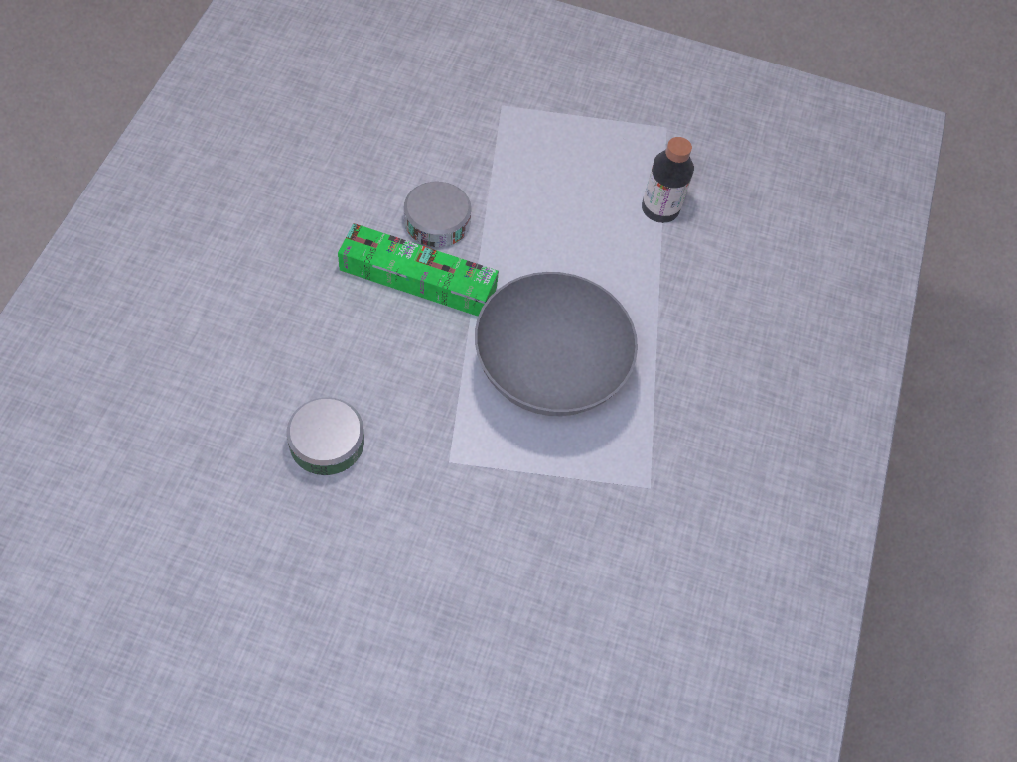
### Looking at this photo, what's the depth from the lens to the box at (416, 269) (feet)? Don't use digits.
Four feet

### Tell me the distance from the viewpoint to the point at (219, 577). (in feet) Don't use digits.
Four feet

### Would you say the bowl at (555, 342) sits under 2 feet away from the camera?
No

